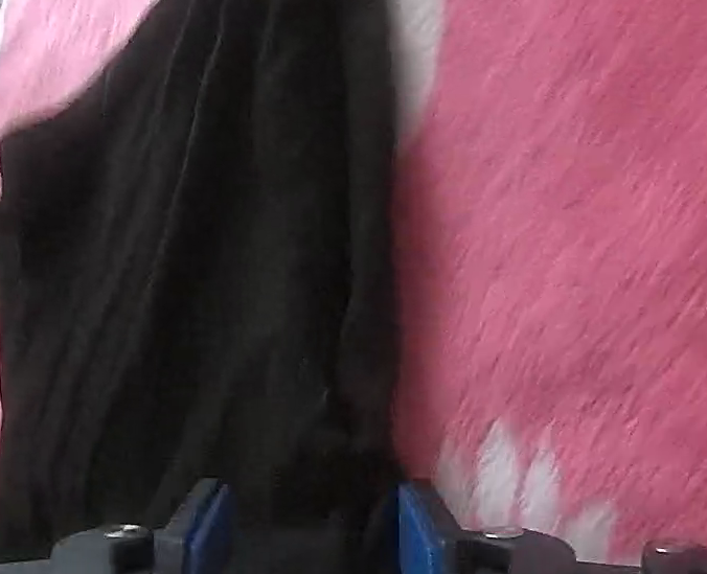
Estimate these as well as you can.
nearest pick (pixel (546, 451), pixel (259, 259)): Pixel (546, 451)
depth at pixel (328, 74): 0.214 meters
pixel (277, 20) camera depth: 0.223 meters
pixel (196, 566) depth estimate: 0.101 meters
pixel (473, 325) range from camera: 0.163 meters
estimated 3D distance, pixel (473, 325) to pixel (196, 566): 0.083 meters
